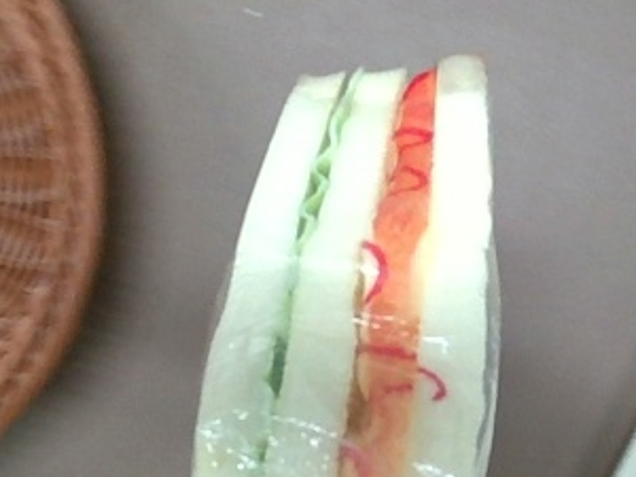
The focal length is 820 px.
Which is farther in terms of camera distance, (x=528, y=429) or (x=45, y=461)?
(x=45, y=461)

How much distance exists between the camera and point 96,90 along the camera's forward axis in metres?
0.403

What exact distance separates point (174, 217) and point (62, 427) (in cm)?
12.1

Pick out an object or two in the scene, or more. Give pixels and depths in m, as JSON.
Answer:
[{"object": "sandwich", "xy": [344, 393], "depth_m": 0.139}]

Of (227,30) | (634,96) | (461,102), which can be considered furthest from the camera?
(227,30)

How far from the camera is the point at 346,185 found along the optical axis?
0.170 m

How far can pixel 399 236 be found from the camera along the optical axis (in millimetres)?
158

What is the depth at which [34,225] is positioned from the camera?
0.397 m

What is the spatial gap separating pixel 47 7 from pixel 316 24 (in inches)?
4.48

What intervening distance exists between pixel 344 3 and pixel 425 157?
234 millimetres

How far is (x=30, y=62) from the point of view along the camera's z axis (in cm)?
38.5

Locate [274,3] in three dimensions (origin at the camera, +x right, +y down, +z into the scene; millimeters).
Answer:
(-18, -105, 390)

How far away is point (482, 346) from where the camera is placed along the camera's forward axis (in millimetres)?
144

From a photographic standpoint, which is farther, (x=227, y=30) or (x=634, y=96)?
(x=227, y=30)

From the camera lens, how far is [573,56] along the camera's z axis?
1.220ft

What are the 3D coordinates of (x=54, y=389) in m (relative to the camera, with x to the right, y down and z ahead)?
(-0.130, 0.075, 0.414)

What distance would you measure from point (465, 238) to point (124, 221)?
276 millimetres

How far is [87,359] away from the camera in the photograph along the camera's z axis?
0.410m
